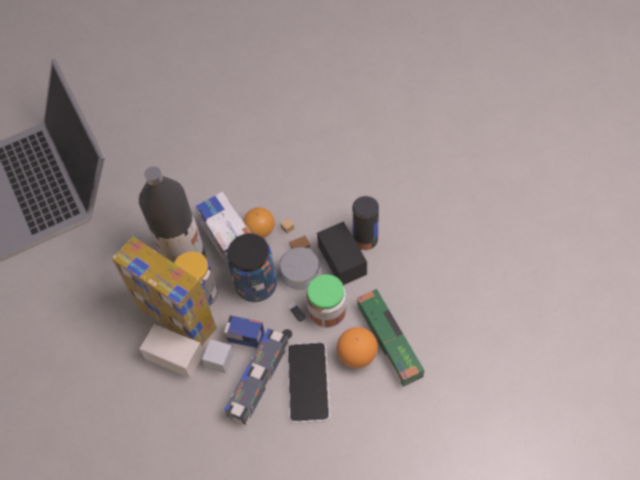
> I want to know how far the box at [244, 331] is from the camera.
1.60 m
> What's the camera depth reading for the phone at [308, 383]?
1.58 m
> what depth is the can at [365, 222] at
1.64 m
